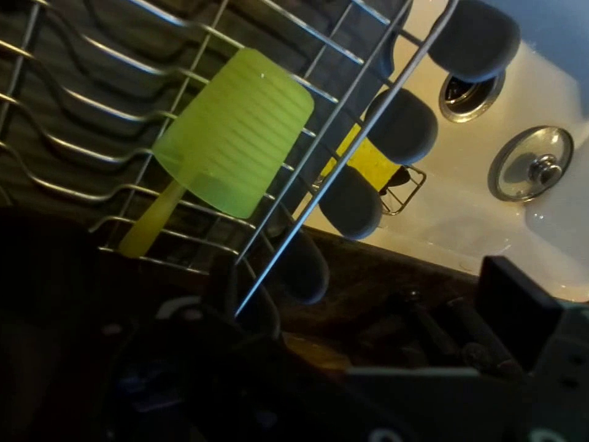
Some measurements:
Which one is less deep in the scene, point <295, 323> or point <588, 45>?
I'd say point <295, 323>.
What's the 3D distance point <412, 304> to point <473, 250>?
About 15.4 centimetres apart.
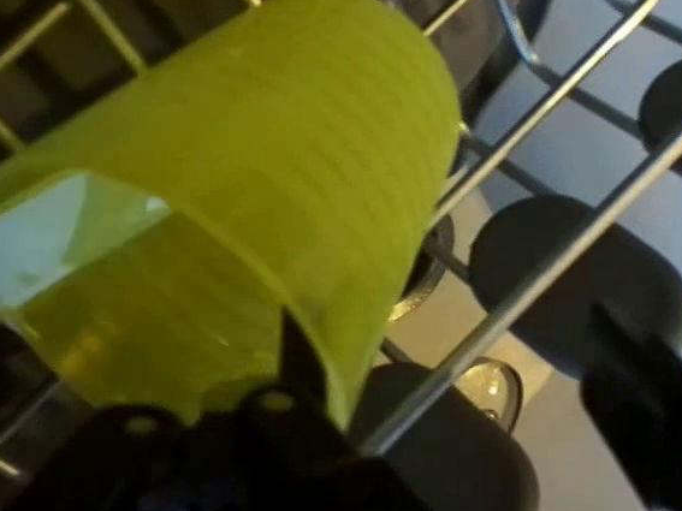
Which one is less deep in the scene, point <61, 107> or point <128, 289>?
I'd say point <128, 289>.
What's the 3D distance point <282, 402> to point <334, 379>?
About 1.8 centimetres apart.
